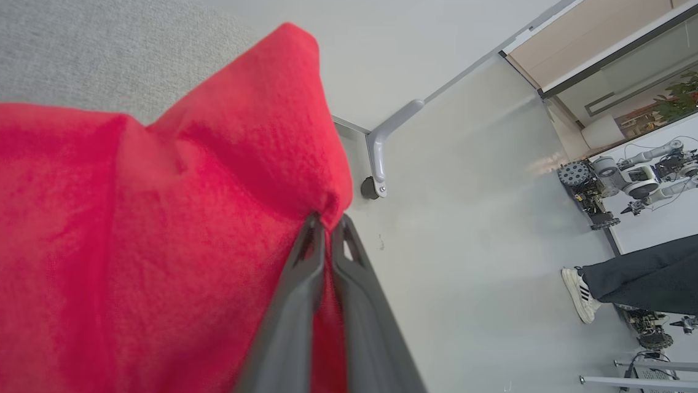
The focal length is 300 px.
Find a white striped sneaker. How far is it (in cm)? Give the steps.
Position in the image: (579, 294)
Edge pixels: (571, 269), (594, 319)
Size in the image = √((594 - 571)² + (319 - 269)²) = 55 px
True size ≈ 30.6 cm
Depth = focal length · true size / size in the image = 300 · 30.6 / 55 = 166.9 cm
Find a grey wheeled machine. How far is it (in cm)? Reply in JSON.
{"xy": [630, 176], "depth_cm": 229.0}
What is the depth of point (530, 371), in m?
1.143
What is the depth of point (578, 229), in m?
2.220
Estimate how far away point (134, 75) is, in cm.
19.4
